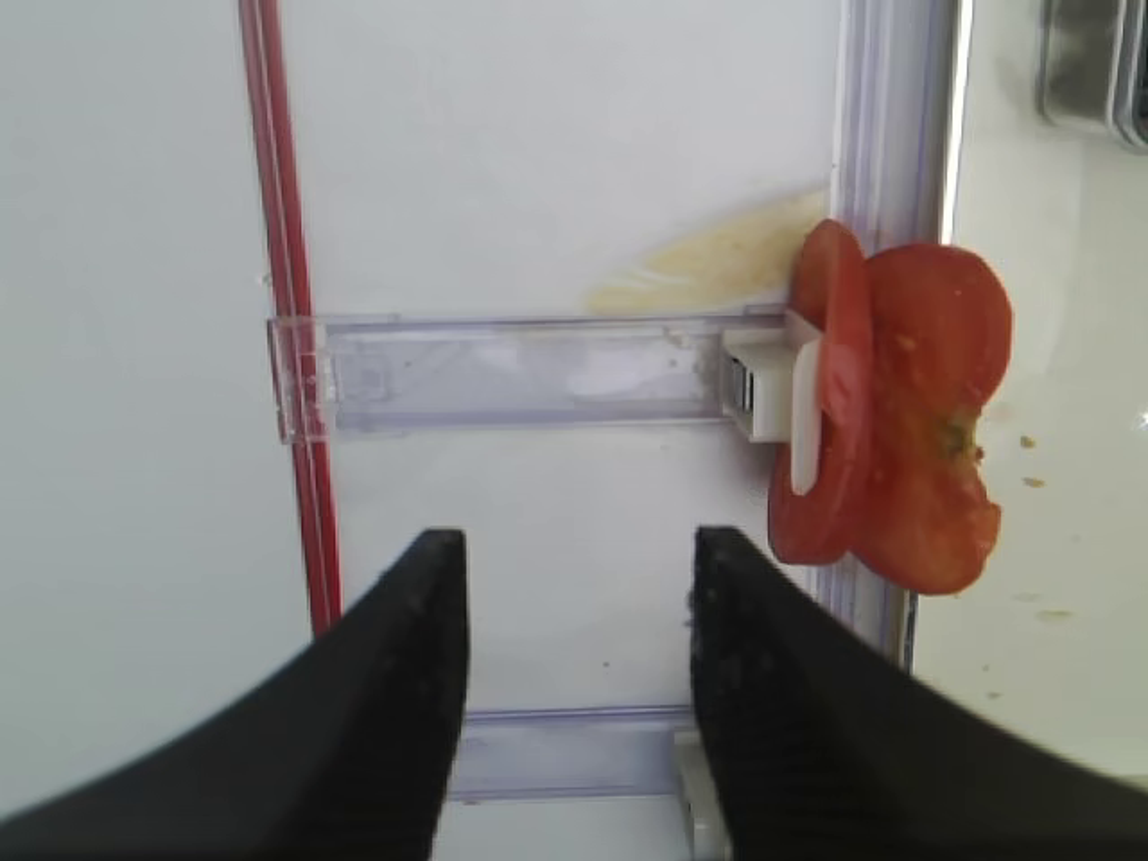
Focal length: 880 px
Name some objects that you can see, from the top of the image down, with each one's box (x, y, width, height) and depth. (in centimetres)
metal container: [1040, 0, 108, 152]; 21.5 cm
red tomato slice: [768, 221, 106, 342]; 21.9 cm
red tomato slice: [852, 246, 160, 348]; 21.1 cm
clear plastic rail: [271, 309, 513, 134]; 27.1 cm
white plastic block: [719, 330, 77, 113]; 22.9 cm
white plastic block: [674, 730, 58, 131]; 27.2 cm

